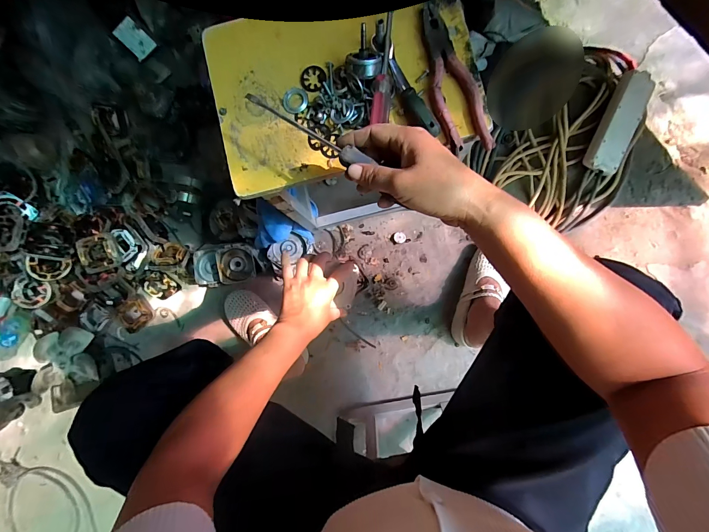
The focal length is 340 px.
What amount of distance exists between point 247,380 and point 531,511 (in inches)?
13.56

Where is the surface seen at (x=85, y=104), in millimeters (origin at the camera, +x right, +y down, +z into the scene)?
(-700, -419, 874)

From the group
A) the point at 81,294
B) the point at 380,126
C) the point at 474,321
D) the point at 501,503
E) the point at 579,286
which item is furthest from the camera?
the point at 81,294

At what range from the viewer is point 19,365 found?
2.989 ft

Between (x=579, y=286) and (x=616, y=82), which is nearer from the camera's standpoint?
(x=579, y=286)

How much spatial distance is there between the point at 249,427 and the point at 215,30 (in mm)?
493

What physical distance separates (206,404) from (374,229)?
0.583 m

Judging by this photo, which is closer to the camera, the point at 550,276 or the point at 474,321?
the point at 550,276

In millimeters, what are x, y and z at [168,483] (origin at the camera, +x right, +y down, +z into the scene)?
(-161, 189, 292)

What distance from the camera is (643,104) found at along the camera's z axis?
75.2 cm

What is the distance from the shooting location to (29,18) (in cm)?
78.8

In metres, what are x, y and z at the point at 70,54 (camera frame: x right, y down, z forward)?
(-0.707, -0.527, 0.837)

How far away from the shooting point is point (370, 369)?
813 millimetres

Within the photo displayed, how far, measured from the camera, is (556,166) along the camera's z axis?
30.89 inches

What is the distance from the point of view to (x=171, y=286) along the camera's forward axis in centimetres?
86.2

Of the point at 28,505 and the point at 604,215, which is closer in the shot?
the point at 604,215

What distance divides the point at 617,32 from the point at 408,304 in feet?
2.914

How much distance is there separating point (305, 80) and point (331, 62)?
4.0 cm

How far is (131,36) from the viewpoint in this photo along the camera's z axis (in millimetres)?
863

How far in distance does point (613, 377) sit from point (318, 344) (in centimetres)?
64.1

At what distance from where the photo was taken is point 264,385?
0.407 meters

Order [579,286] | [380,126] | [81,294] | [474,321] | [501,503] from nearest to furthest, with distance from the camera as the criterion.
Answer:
[579,286] < [380,126] < [501,503] < [474,321] < [81,294]

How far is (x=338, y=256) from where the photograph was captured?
2.760ft
